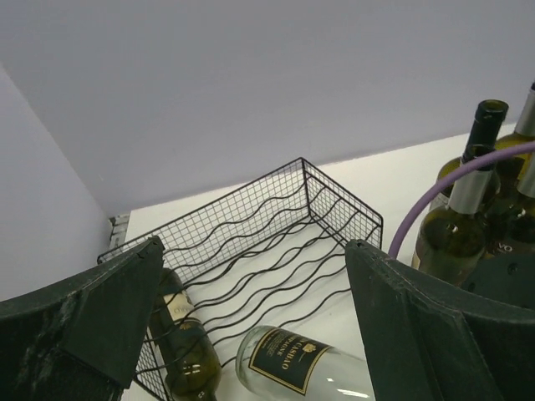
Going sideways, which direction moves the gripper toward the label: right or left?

right

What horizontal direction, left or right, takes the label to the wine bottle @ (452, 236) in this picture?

right

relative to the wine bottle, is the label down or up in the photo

down

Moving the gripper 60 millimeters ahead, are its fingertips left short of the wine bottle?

Yes.

